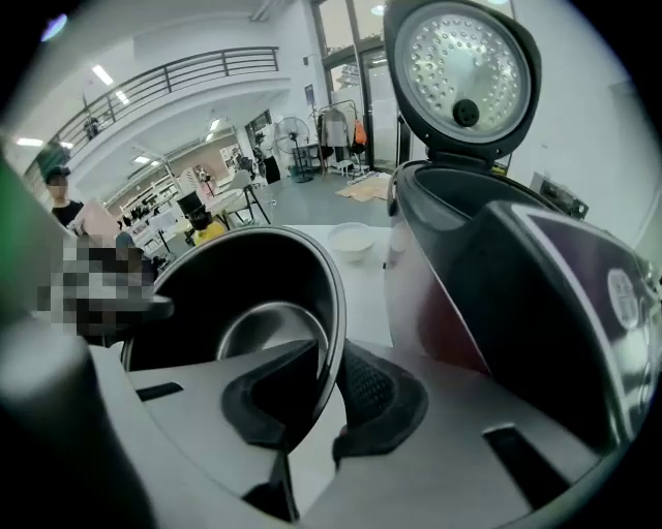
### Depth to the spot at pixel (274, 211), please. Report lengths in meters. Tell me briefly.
About 2.39 meters from the camera.

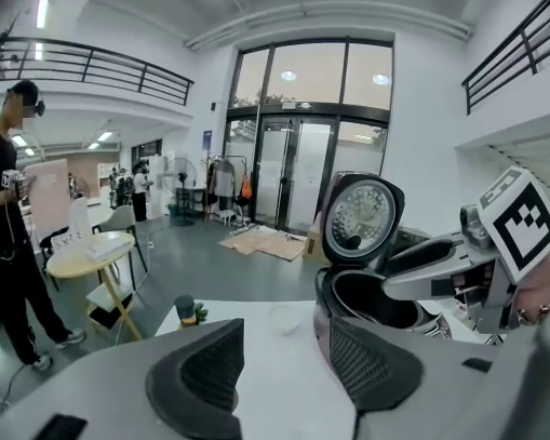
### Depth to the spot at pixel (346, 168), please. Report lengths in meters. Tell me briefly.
About 2.85 meters from the camera.

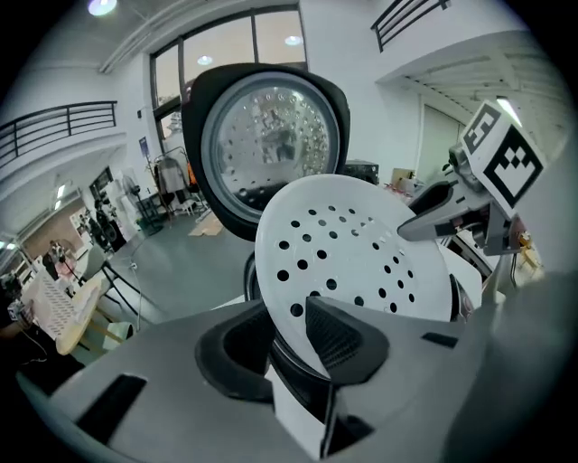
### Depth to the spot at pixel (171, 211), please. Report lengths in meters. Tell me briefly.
About 2.69 meters from the camera.

